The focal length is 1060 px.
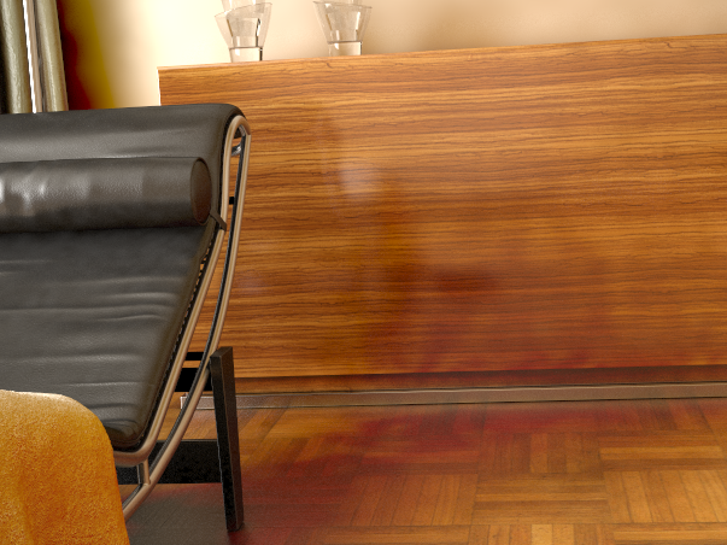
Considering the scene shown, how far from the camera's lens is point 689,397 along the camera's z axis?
104 inches

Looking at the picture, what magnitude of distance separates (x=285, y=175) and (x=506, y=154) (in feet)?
1.85

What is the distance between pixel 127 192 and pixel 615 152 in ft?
3.97

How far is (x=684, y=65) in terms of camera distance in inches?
98.4

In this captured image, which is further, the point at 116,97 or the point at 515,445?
the point at 116,97

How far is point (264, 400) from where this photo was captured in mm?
2826

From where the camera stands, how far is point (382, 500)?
214cm

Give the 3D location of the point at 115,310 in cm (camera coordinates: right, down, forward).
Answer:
(-43, 6, 190)

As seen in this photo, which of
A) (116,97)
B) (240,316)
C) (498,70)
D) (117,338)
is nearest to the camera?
(117,338)

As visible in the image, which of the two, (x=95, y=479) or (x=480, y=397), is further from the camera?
(x=480, y=397)

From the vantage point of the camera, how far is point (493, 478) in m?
2.22

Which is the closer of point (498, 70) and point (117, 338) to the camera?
point (117, 338)

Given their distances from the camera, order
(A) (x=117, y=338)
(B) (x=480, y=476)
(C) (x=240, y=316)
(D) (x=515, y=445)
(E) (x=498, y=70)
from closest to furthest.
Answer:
1. (A) (x=117, y=338)
2. (B) (x=480, y=476)
3. (D) (x=515, y=445)
4. (E) (x=498, y=70)
5. (C) (x=240, y=316)

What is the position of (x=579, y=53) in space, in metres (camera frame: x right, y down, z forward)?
(0.52, -0.53, 2.54)

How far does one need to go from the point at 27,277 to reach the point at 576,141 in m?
1.32

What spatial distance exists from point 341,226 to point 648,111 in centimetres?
81

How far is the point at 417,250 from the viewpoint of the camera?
2.68 m

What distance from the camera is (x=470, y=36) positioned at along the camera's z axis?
300cm

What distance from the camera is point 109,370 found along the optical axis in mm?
1781

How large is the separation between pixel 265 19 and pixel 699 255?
4.16 ft

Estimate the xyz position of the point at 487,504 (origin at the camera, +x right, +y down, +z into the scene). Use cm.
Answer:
(24, 45, 208)

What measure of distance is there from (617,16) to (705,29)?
25 centimetres

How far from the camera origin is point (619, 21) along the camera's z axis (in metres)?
2.92
